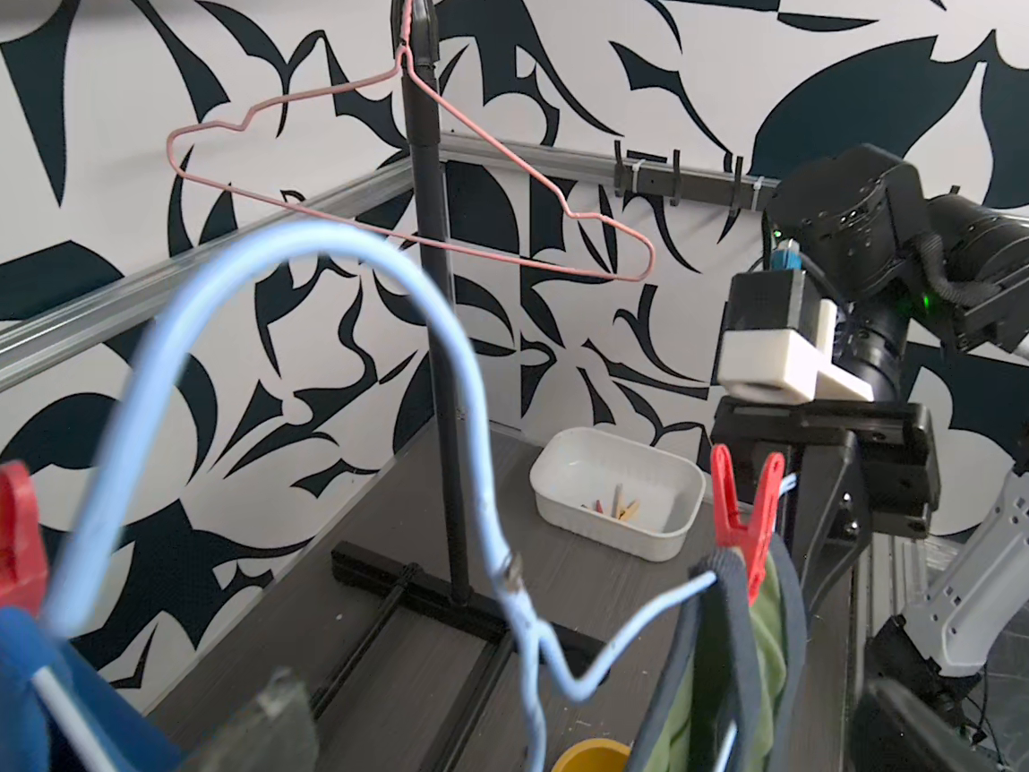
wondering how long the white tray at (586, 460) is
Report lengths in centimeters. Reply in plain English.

Roughly 25.0cm at its longest.

